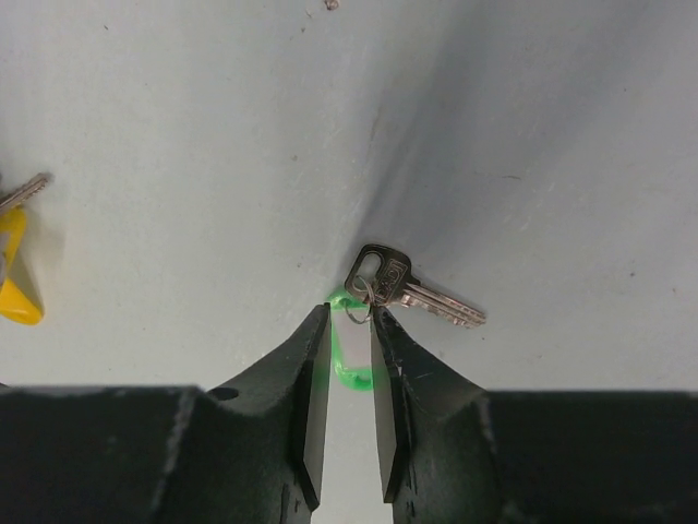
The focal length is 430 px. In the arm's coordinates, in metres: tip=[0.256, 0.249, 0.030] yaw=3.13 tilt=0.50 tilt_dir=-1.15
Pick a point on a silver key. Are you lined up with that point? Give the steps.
Silver key: at (394, 284)
Spot straight below the gripper: (359, 292)
Error right in the picture ≈ 0.014 m
Error up in the picture ≈ 0.005 m
Picture right, in the arm's axes = (cos(yaw), sin(yaw)) = (cos(3.13), sin(3.13)) = (-1.000, 0.012)
Picture up, in the arm's axes = (-sin(yaw), cos(yaw)) = (-0.012, -1.000)
Move = error right * picture right + error up * picture up = 0.014 * (-1.000, 0.012) + 0.005 * (-0.012, -1.000) = (-0.014, -0.005) m
Target = tip + move = (0.256, 0.249) + (-0.014, -0.005) = (0.242, 0.244) m
Distance to move = sqrt((-0.014)^2 + (-0.005)^2) = 0.015 m
Lined up (within 0.02 m)? 0.015 < 0.02, so yes
